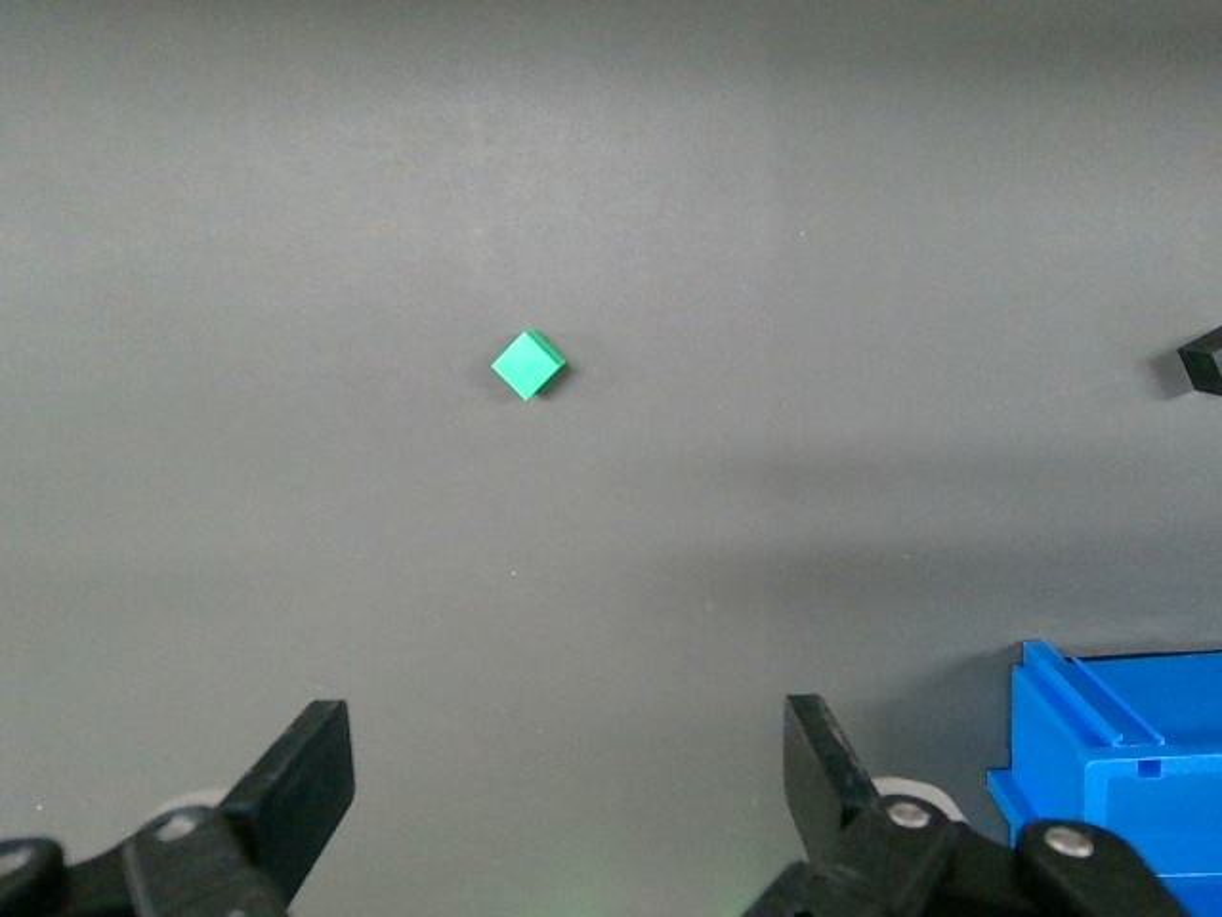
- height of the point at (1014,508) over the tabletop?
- 0.0 cm
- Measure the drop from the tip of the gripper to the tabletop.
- 41.0 cm
